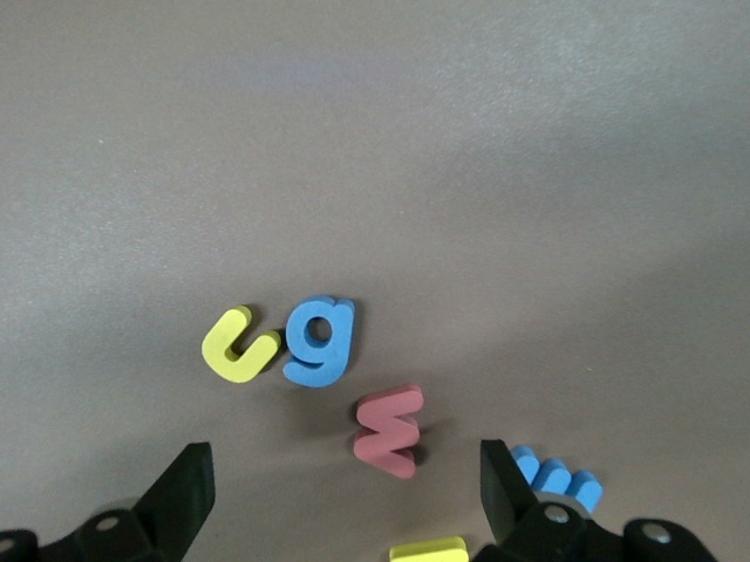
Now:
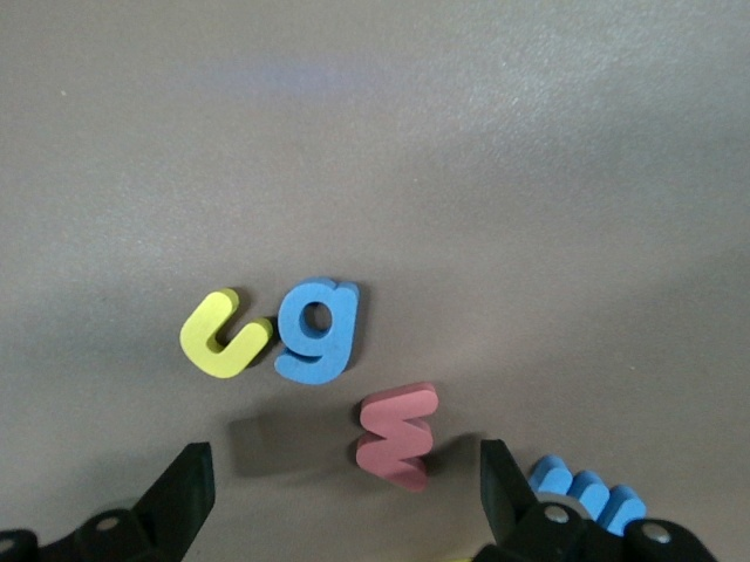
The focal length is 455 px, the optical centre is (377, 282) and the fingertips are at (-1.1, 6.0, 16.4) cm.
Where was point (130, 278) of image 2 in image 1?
[157, 297]
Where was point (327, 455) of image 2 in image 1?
[328, 447]
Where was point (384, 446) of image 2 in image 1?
[378, 439]
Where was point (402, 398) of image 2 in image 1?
[393, 398]
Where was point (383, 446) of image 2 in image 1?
[377, 439]
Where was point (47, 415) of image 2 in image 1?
[83, 415]
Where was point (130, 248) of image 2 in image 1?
[157, 272]
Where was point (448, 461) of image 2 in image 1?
[434, 452]
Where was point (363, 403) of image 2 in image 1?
[360, 402]
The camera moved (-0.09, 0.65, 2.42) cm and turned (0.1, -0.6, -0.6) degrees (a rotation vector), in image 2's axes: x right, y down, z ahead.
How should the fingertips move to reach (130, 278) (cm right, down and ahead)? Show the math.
Same point in image 1: (157, 297)
Lens distortion: small
Without the rotation = (157, 297) rotated by (-0.1, 0.6, 0.6) degrees = (163, 295)
Shift in x = 163 - 130 = 33 px
Pixels from centre = 163 - 377 = -214 px
Depth = (focal length * move right - pixels from centre * move ahead) / shift = (455 * (-0.09) - (-214) * 2.42) / 33 = (-40.95 - (-517.88)) / 33 = 476.93 / 33 = 14.5 cm
Right of the camera = (x - centre x) * depth / focal length = (130 - 377) * 14.5 / 455 = -7.9 cm
Down from the camera = (y - centre y) * depth / focal length = (278 - 282) * 14.5 / 455 = -0.1 cm
Offset = (right, down, depth) - fingertips = (-7.9, -0.1, 14.5) - (-1.1, 6.0, 16.4) = (-6.8, -6.1, -1.9) cm
Between the fingers? no
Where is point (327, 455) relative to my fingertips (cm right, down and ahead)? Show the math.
Same point in image 1: (328, 447)
Lens distortion: small
Without the rotation = (328, 447) rotated by (-0.1, 0.6, 0.6) degrees = (331, 447)
Shift in y = 447 - 455 = -8 px, too small to triangulate
Depth ~ 15.6 cm
Right of the camera = (x - centre x) * depth / focal length = (327 - 377) * 15.6 / 455 = -1.7 cm
Down from the camera = (y - centre y) * depth / focal length = (455 - 282) * 15.6 / 455 = 5.9 cm
Offset = (right, down, depth) - fingertips = (-1.7, 5.9, 15.6) - (-1.1, 6.0, 16.4) = (-0.6, -0.1, -0.8) cm
Between the fingers? yes
